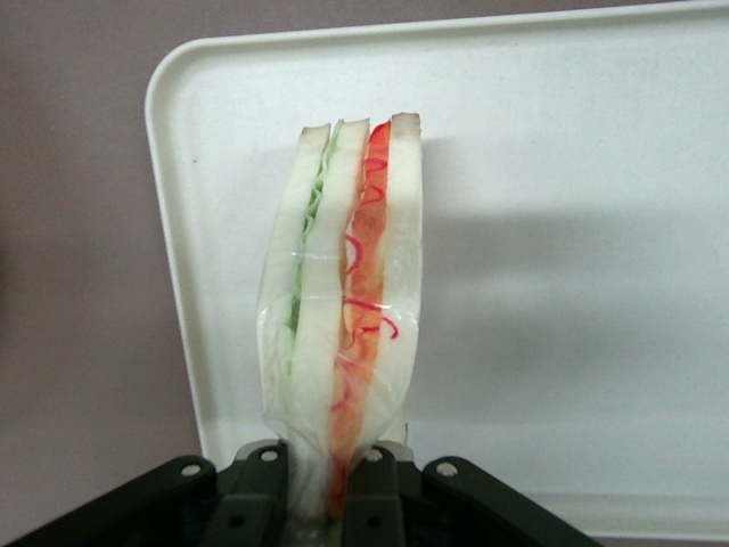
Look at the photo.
depth from camera for the point at (x=203, y=414)
Round it.
Answer:
25 cm.
Guess how far the point at (x=198, y=438) is from the lens. Round it.
Answer:
27 cm.
Can you tell if the point at (x=279, y=443) is more than 6 cm away from the camera? (Y/N)
Answer:
Y.
I'd like the distance from the camera to the point at (x=629, y=153). Round it.
Answer:
20 cm.
How far does the point at (x=92, y=528) lie from the point of view of this shot? Round it.
Answer:
9 cm.
Find the distance between the point at (x=384, y=448) and the camera. Round it.
Answer:
12 cm.
At what distance from the camera does the point at (x=696, y=410) appear? Round it.
Answer:
23 cm.
Give an estimate of the distance between the point at (x=629, y=153) and the point at (x=198, y=438). Round it.
Answer:
28 cm.
